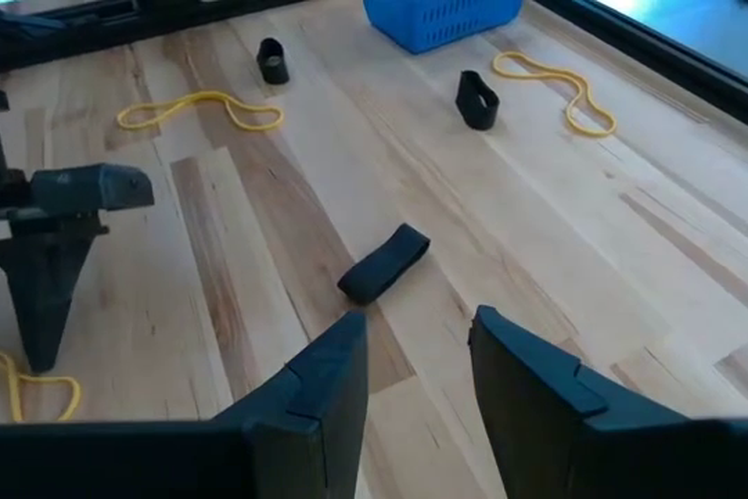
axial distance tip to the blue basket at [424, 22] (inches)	13.7
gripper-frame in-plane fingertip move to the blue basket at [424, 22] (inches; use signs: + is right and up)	(1.0, 4.1)
